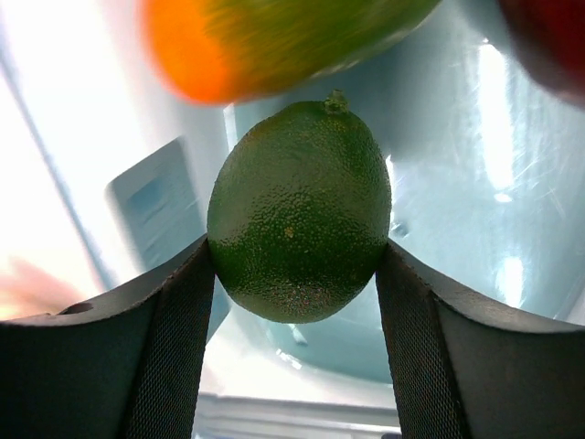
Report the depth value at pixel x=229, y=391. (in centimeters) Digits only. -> 33.3
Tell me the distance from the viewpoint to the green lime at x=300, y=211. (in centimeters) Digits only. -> 11.0
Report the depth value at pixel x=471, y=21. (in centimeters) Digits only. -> 13.4
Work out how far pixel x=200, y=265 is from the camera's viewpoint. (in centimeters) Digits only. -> 12.8
